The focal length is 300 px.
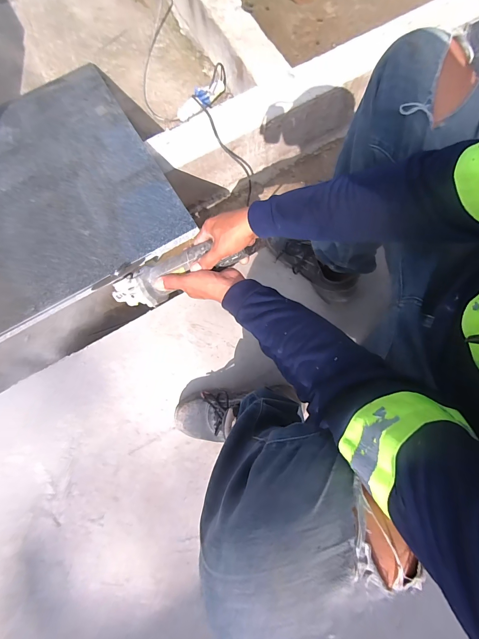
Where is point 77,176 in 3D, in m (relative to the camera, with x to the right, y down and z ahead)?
(-0.415, -0.379, 0.729)

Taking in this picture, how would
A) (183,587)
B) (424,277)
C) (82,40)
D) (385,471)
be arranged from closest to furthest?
(385,471)
(424,277)
(183,587)
(82,40)

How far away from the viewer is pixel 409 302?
0.39 metres

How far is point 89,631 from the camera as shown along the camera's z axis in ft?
2.41

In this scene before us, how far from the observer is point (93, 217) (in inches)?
25.67

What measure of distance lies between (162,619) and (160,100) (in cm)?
146.0

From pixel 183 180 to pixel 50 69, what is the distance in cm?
75.1

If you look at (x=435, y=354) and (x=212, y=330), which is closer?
(x=435, y=354)

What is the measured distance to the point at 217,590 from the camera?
239mm

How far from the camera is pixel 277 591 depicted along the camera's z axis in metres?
0.22

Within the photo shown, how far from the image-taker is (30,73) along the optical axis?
101.3 centimetres

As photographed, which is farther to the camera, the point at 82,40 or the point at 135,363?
the point at 82,40

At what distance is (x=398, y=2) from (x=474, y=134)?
126.8 cm

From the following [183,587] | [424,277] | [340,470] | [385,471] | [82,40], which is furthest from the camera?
[82,40]

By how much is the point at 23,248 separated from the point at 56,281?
15.0 cm

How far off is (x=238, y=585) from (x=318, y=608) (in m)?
0.05

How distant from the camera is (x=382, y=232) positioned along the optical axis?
36.6 centimetres

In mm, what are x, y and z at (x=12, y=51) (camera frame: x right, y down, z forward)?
(-880, -1051, 1036)

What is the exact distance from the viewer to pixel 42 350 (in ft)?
2.04

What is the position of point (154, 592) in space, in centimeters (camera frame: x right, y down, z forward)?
(-17.7, 55.9, 72.9)

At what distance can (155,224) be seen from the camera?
60.4cm

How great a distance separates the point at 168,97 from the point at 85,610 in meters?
1.45

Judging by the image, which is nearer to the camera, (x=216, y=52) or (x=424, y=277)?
(x=424, y=277)
